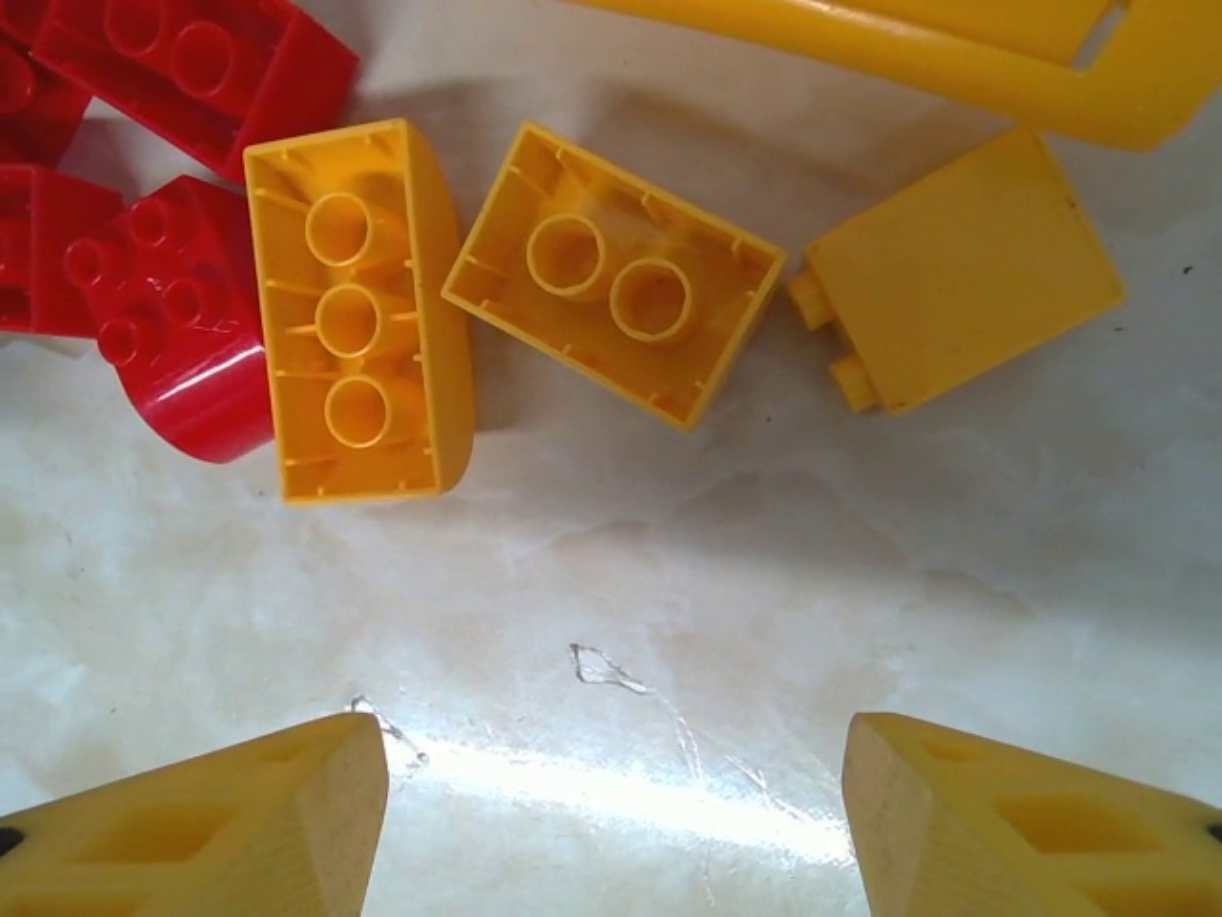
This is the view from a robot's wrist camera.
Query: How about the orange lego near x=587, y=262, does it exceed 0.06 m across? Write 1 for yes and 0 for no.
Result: 0
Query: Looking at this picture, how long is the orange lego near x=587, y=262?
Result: About 0.048 m.
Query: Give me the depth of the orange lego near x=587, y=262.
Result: About 0.129 m.
